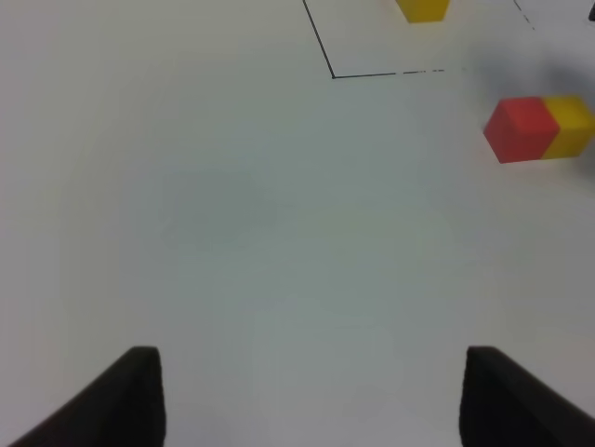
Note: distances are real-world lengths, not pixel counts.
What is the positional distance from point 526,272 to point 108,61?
45.2 centimetres

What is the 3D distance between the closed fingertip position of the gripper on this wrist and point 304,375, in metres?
0.26

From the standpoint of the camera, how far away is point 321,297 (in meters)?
0.42

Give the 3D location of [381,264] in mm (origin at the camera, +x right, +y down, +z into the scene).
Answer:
(62, 29, 444)

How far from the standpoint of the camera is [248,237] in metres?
0.45

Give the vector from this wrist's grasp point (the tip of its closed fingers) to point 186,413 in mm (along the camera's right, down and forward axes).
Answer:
(-76, 87, 232)

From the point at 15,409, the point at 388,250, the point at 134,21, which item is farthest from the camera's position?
the point at 134,21

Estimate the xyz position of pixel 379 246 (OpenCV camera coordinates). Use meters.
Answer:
(0.062, 0.016, 0.455)

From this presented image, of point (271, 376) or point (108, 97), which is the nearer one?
point (271, 376)

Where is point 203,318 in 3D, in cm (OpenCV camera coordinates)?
(-7.1, 6.4, 40.1)

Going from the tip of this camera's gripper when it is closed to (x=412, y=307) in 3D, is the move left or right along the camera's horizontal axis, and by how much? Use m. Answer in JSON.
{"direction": "right", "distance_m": 0.078}

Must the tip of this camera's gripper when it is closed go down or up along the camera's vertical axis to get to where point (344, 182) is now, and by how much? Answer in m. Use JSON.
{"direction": "up", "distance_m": 0.069}

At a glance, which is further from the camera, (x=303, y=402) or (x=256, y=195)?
(x=256, y=195)

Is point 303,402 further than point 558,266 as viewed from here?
No

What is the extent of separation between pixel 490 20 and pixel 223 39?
0.32 m

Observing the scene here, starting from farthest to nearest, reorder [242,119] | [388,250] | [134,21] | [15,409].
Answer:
[134,21] → [242,119] → [388,250] → [15,409]

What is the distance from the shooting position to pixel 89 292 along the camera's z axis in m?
0.41

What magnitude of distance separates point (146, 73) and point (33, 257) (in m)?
0.24

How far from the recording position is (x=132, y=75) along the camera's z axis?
0.58 m

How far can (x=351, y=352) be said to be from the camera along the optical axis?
390 mm

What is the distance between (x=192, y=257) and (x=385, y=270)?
150 millimetres

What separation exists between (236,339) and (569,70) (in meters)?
0.49

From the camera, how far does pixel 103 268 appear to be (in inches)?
16.72

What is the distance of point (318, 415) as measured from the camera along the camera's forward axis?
0.36 m

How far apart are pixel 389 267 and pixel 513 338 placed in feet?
0.34

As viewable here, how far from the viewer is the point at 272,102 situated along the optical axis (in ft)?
1.85

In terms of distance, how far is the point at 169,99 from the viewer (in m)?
0.56
